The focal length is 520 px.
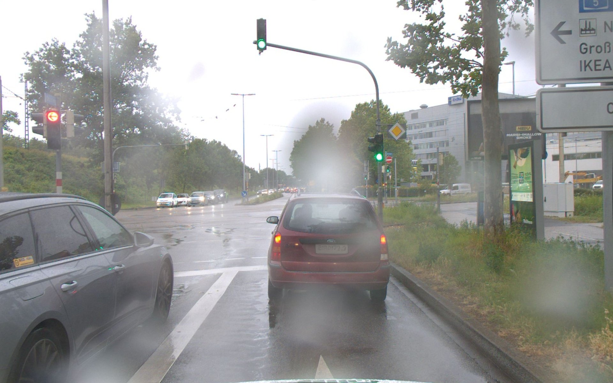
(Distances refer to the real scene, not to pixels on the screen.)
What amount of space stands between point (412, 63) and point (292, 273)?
216 inches

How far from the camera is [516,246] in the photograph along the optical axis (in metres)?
9.67

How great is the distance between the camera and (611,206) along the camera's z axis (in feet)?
66.9

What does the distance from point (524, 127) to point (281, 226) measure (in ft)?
10.6

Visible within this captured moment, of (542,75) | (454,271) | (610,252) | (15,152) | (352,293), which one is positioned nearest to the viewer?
(542,75)

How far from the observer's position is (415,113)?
15929mm

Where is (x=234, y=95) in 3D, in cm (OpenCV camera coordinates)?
(-748, -862, 5007)

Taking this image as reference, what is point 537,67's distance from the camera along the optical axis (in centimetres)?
628

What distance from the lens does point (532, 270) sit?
7968mm

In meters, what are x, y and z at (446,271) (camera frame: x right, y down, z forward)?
(2.20, 1.29, 8.40)

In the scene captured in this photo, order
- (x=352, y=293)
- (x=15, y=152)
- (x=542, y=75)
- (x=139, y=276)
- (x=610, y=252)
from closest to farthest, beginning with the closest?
(x=139, y=276) < (x=542, y=75) < (x=352, y=293) < (x=610, y=252) < (x=15, y=152)

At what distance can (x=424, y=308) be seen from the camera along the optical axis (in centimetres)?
673

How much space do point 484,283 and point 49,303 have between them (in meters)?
5.83

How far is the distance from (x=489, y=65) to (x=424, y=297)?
3052 mm

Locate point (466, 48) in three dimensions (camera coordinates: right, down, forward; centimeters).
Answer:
(191, -165, 637)

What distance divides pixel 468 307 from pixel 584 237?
9085 millimetres

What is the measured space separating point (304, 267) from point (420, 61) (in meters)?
5.33

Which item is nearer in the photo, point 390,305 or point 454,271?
point 390,305

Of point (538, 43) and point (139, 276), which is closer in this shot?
point (139, 276)

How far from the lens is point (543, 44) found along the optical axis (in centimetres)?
617

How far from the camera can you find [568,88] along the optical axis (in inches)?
242

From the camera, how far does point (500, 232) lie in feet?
31.9

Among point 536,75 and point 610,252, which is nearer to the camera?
point 536,75
